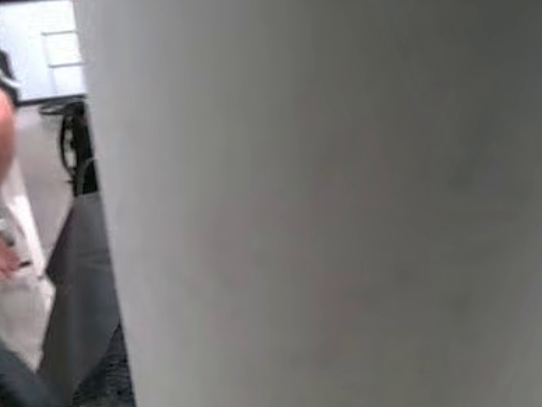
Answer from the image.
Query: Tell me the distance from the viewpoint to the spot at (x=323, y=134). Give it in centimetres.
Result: 4.3 cm.
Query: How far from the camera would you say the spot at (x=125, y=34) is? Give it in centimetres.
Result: 4.6 cm.
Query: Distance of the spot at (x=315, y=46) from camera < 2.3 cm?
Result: Nope.
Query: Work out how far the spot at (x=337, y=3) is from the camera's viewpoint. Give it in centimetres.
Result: 4.0 cm.
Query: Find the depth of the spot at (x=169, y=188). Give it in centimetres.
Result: 4.8 cm.
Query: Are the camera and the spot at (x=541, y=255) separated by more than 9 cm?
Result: Nope.
